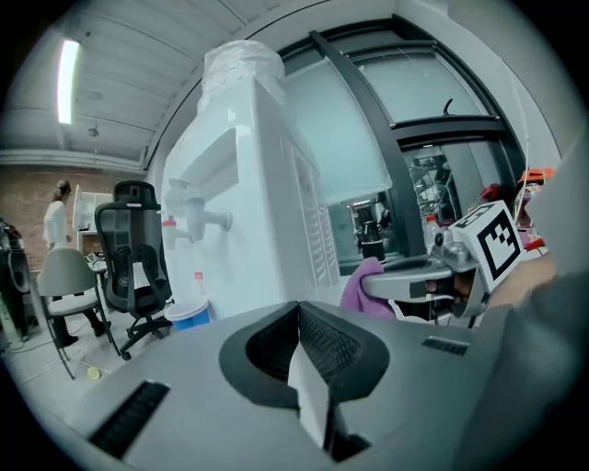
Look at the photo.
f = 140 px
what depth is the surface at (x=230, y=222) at About 6.7 inches from the camera.
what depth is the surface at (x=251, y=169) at About 4.5 inches from the camera.
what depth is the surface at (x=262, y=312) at About 3.5 inches from the camera.
